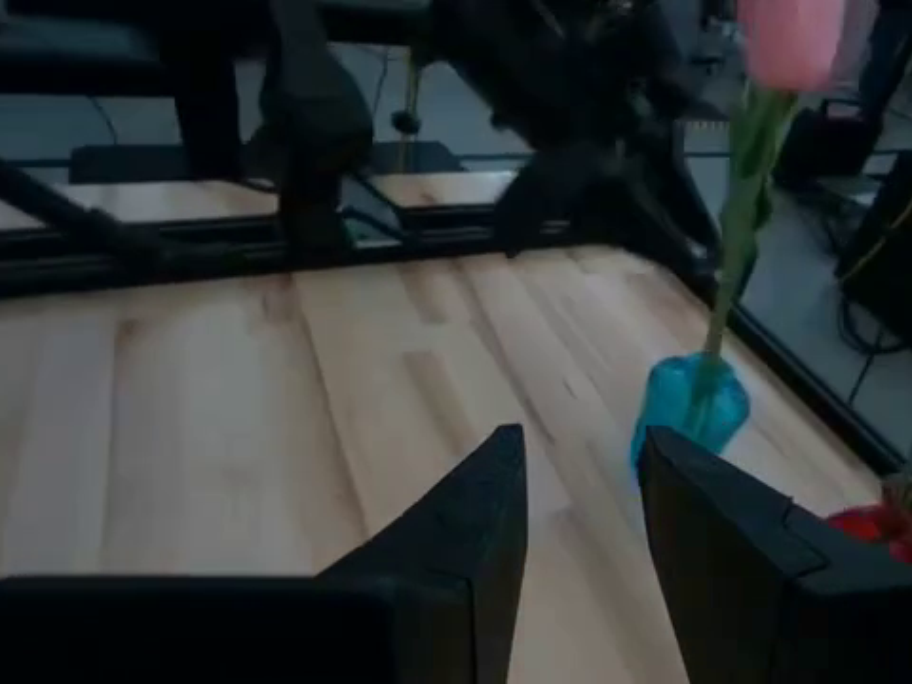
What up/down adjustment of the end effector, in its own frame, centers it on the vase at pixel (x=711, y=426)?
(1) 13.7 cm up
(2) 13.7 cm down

2

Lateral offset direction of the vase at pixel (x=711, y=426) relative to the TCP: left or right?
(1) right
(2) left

1

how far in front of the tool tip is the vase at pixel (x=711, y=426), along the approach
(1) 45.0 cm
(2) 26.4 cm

2

